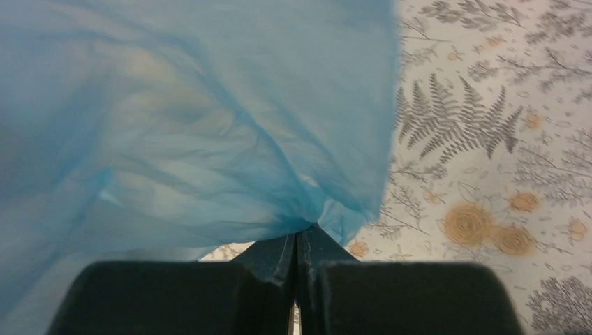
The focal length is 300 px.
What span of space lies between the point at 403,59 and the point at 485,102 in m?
0.105

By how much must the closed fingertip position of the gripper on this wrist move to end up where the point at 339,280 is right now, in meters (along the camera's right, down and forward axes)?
(0.005, -0.007, -0.117)

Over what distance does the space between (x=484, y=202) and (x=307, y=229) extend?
27.5 centimetres

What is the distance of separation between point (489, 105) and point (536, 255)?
0.154 metres

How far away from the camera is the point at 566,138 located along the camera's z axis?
0.283 meters

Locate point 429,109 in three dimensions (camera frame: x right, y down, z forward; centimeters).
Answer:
(14.9, -7.0, 34.2)

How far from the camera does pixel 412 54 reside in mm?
360

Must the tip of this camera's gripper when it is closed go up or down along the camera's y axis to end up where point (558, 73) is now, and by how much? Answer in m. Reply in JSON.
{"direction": "up", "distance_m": 0.114}

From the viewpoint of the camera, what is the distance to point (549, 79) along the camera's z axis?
0.296 m

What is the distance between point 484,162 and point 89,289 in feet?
1.156

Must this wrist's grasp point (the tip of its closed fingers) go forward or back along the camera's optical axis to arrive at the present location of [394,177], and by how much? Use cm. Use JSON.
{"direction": "forward", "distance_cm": 19.9}

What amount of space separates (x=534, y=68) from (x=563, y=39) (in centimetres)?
3.6

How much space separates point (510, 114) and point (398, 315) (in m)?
0.353

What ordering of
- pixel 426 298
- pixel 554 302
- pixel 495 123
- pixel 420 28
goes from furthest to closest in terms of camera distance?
pixel 420 28 → pixel 495 123 → pixel 554 302 → pixel 426 298

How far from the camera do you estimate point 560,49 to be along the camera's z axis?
296 millimetres

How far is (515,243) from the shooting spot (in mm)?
289

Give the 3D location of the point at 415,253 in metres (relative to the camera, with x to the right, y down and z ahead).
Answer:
(0.127, 0.090, 0.327)

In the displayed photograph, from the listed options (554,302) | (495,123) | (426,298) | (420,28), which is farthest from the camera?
(420,28)

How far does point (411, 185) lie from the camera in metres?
0.339

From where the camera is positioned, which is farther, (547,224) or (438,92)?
(438,92)

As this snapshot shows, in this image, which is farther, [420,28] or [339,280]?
[420,28]

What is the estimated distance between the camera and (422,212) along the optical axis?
0.330m

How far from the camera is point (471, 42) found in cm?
33.3

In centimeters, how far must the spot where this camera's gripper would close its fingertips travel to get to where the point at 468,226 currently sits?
24.0

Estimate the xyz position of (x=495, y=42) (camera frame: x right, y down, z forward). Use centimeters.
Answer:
(21.2, -13.8, 32.2)

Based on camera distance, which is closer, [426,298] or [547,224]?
[426,298]

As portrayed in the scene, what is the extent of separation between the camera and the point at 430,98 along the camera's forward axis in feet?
1.128
